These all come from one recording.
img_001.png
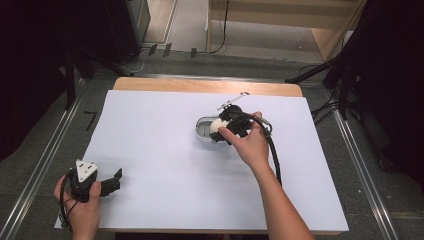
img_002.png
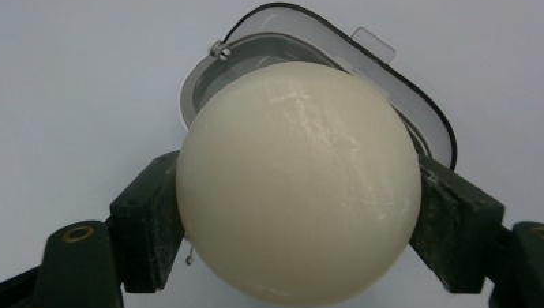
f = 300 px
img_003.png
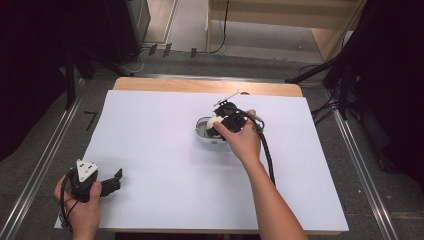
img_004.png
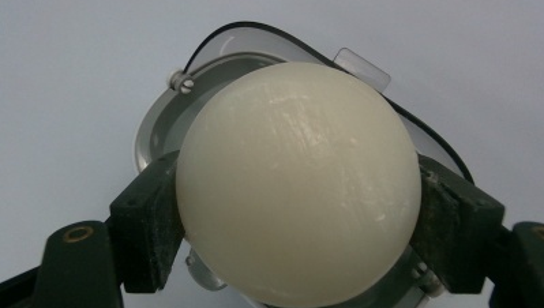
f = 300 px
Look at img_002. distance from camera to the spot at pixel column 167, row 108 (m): 0.198
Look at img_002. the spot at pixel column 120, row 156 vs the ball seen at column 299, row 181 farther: spot at pixel column 120, row 156
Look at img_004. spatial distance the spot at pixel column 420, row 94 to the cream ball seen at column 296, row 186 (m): 0.123
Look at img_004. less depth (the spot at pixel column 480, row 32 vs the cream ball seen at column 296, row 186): cream ball seen at column 296, row 186
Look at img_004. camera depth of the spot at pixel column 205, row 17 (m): 0.188
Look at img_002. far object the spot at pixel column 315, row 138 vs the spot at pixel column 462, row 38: spot at pixel column 462, row 38
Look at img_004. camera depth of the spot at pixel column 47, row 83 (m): 0.193
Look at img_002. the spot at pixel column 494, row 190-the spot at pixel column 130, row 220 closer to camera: spot at pixel column 130, row 220
